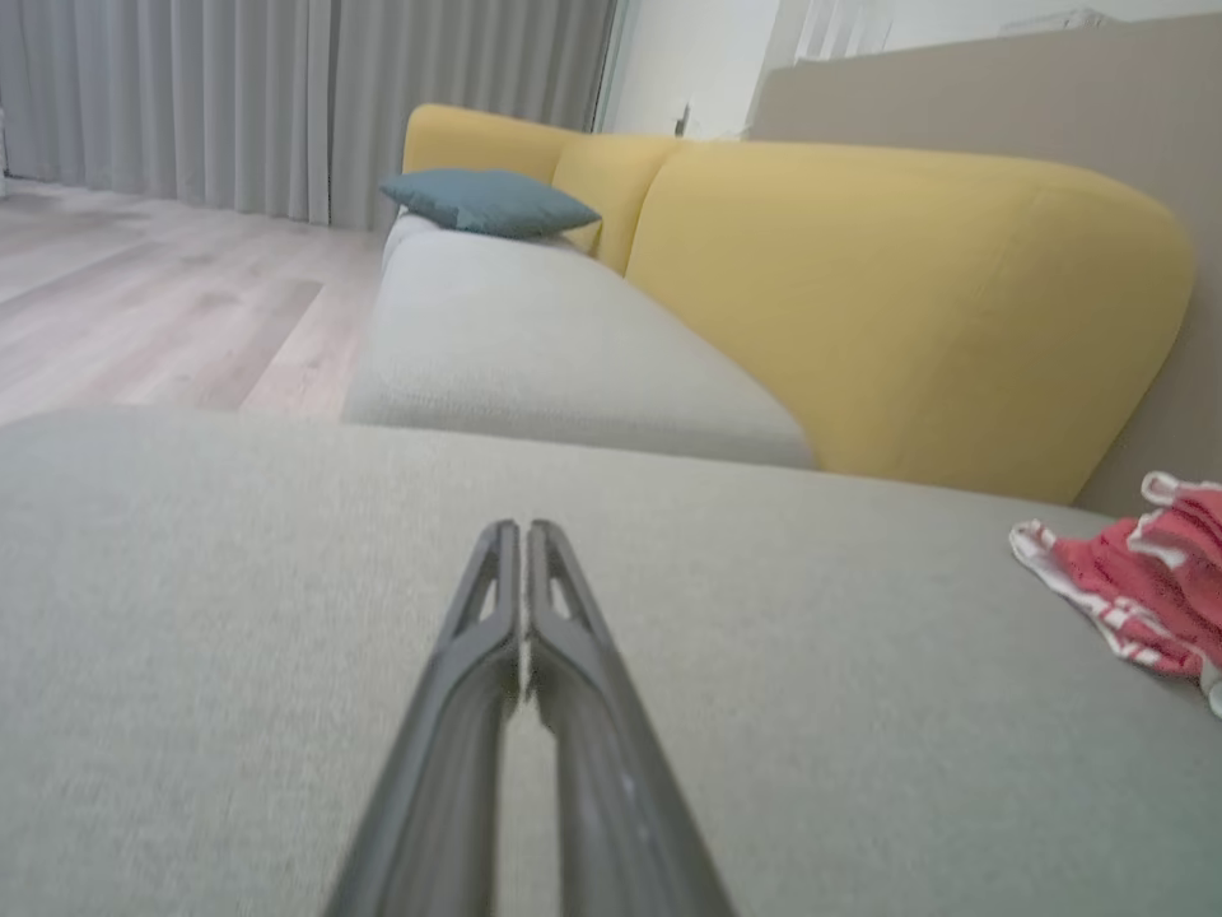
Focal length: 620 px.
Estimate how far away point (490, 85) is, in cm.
328.6
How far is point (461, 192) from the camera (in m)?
1.676
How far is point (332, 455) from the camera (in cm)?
41.8
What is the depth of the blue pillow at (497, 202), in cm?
180.1
